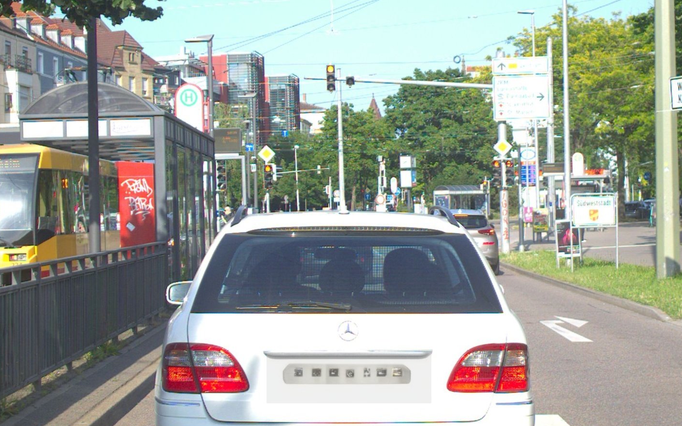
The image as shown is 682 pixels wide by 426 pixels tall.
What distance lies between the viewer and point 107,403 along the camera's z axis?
1170cm

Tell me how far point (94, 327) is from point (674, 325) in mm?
9949

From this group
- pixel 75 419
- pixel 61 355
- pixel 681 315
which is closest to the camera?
pixel 75 419

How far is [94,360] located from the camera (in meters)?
14.8

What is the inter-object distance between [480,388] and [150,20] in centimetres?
703

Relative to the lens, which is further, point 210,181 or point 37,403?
point 210,181

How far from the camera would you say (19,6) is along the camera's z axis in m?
13.1

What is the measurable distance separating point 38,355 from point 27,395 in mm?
482

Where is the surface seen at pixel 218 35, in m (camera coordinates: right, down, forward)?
(-2.30, -3.30, 30.99)

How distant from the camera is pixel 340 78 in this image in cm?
5146

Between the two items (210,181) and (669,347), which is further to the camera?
(210,181)

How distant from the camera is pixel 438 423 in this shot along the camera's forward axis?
6890 mm

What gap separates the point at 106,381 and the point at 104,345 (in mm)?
1761

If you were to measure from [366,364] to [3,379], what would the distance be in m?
4.48

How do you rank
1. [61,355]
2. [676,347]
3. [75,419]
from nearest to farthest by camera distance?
[75,419] < [61,355] < [676,347]

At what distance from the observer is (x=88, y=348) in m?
14.1

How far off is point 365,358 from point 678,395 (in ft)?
22.8

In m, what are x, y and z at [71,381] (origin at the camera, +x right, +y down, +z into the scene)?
(-2.11, 1.31, 12.91)

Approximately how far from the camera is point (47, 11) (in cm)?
1280

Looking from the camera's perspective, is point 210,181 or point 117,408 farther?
point 210,181

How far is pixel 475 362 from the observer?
22.6 feet

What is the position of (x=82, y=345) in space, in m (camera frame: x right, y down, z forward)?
(-2.14, 1.09, 13.68)

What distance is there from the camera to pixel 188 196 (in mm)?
22353
